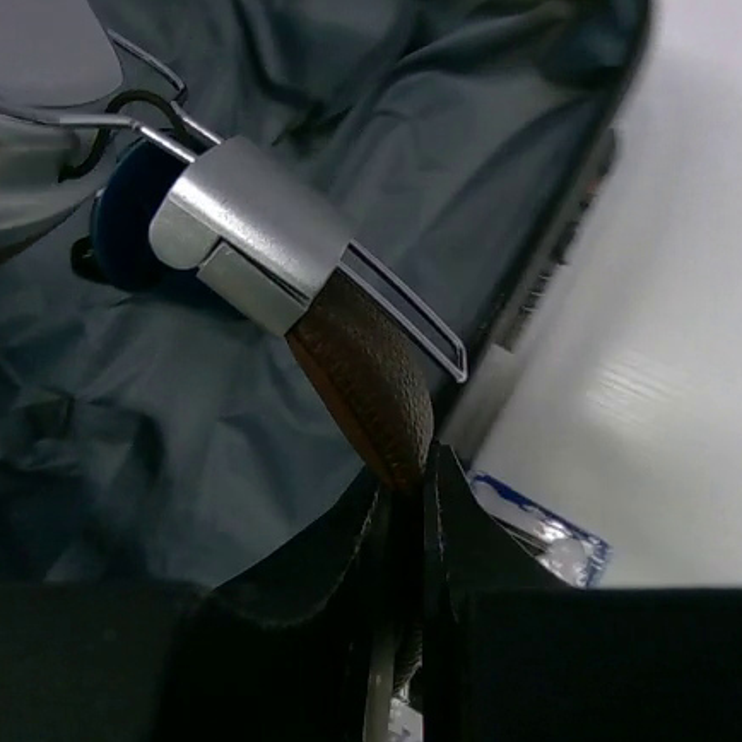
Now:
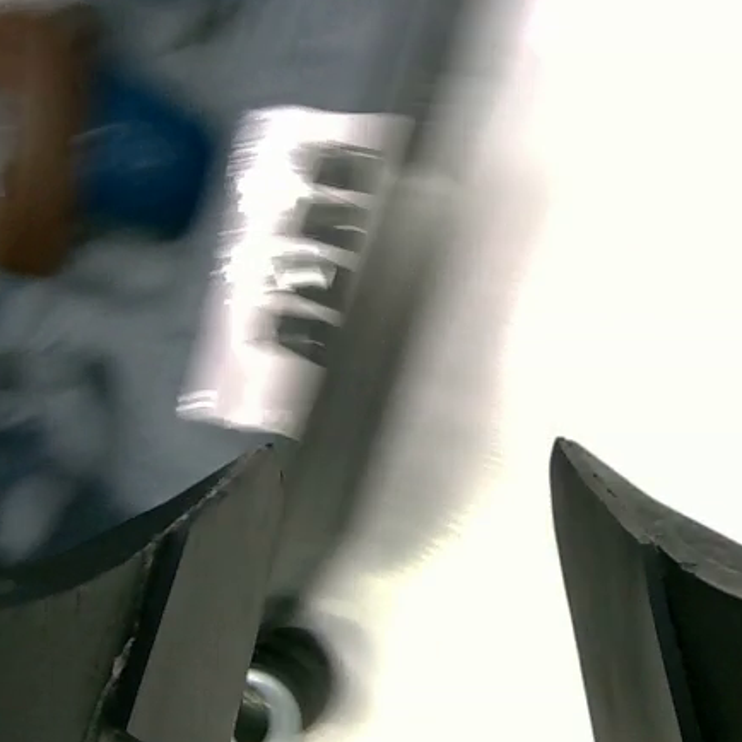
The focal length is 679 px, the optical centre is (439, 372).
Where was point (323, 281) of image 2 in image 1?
hidden
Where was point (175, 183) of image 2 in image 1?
hidden
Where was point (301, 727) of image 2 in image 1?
out of view
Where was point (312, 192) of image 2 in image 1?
hidden
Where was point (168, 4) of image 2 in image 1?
[273, 104]
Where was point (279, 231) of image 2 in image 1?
hidden
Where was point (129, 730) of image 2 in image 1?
on the gripper
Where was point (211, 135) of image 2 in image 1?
hidden
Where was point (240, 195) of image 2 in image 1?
hidden
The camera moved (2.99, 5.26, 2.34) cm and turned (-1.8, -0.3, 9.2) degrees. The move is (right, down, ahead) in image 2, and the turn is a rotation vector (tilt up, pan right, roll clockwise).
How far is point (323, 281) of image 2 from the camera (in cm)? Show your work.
Match in image 1: hidden, so can't triangulate
Depth ≈ 32.6 cm
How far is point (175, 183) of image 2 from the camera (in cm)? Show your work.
Match in image 1: hidden, so can't triangulate
Depth ≈ 36.3 cm
